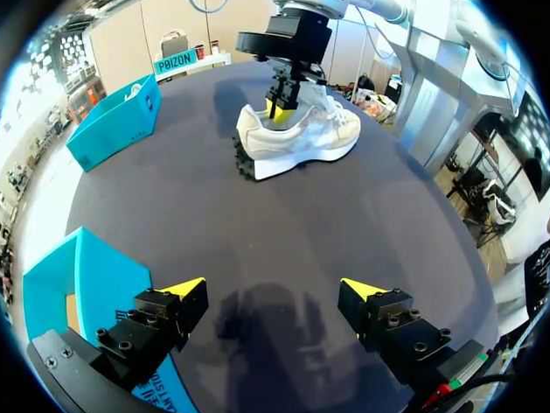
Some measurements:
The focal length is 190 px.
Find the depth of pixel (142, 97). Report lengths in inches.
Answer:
14.5
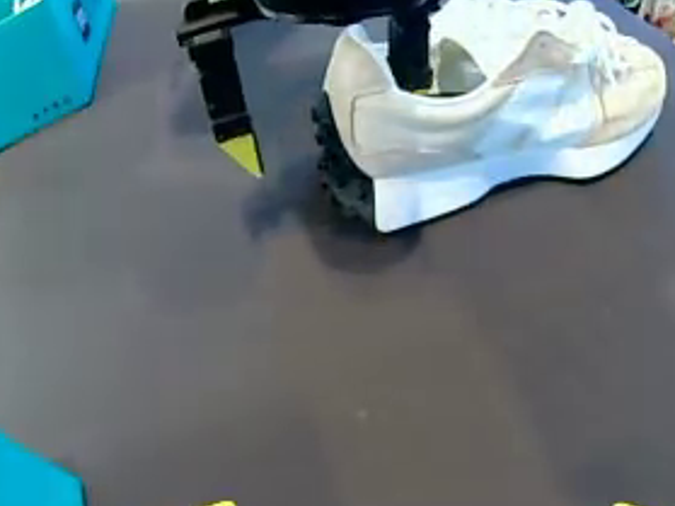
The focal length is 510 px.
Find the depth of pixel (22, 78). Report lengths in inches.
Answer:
17.8
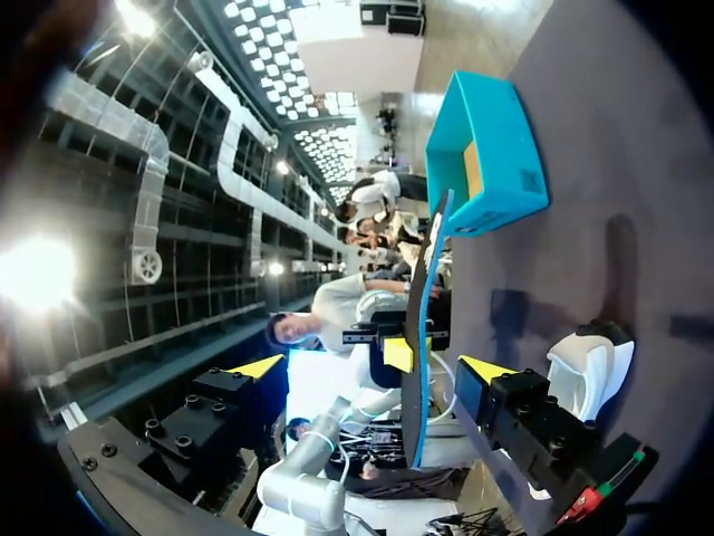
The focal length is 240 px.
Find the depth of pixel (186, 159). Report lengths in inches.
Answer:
113.3
